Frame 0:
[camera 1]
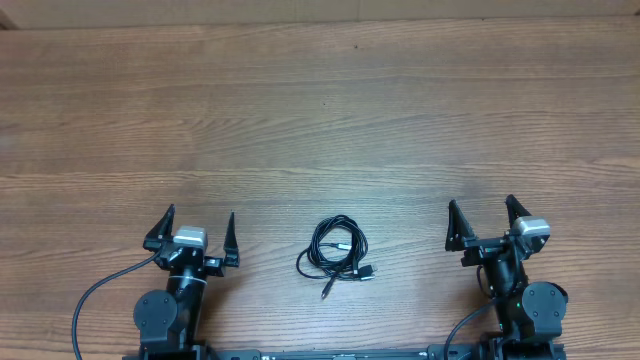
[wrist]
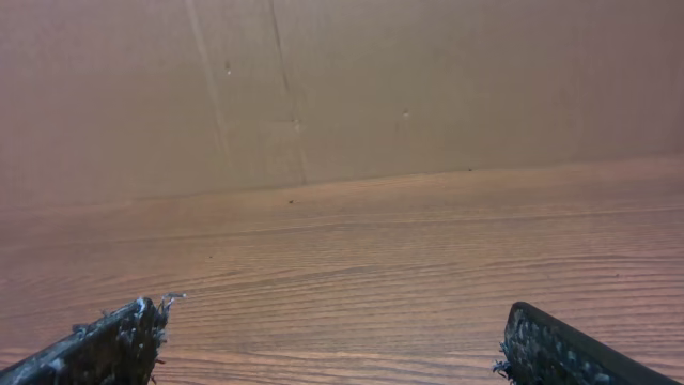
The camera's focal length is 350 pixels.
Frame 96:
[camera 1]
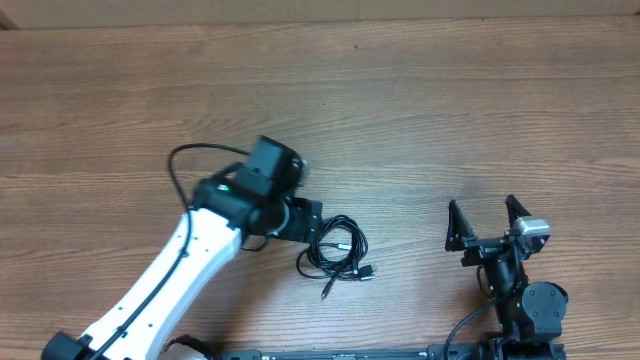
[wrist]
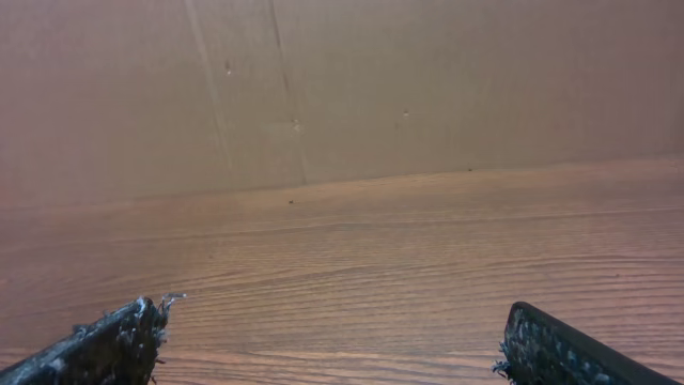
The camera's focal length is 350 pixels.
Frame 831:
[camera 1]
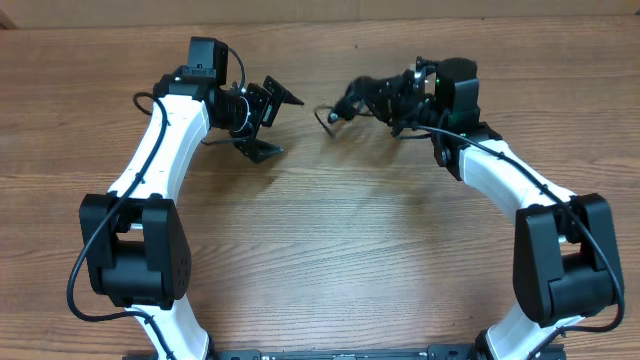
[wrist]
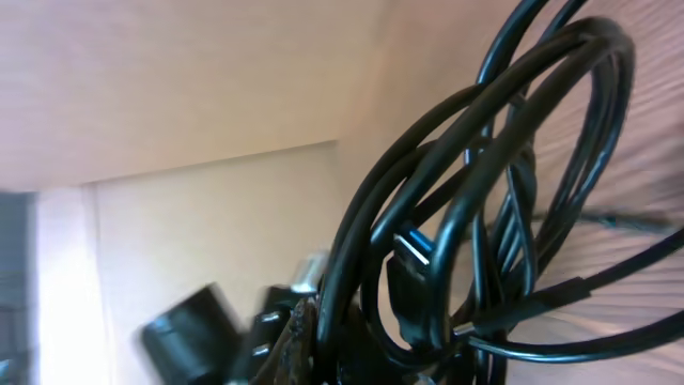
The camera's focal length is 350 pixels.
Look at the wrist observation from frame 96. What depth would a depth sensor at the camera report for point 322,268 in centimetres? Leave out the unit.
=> 41.9
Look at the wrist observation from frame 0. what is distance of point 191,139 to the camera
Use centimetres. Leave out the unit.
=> 65.7
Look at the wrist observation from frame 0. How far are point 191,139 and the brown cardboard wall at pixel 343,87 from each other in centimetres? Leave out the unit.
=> 30.7
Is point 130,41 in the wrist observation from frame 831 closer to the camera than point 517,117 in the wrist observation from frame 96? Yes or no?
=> yes
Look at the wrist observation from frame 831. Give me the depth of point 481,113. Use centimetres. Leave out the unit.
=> 7.8
